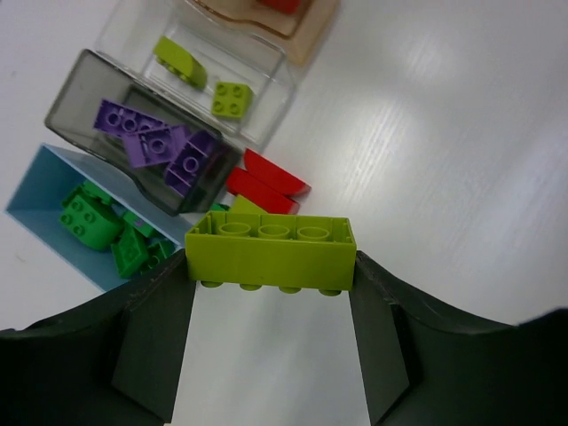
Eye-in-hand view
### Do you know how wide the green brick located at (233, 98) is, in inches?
About 1.3 inches.

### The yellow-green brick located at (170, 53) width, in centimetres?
2.3 centimetres, roughly.

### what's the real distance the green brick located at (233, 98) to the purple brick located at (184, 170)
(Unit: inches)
About 3.2 inches apart.

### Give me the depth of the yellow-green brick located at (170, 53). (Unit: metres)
About 0.322 metres from the camera.

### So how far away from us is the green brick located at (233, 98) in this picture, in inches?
Estimated at 12.6 inches.

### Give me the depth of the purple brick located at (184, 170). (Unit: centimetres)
30.9 centimetres or so.

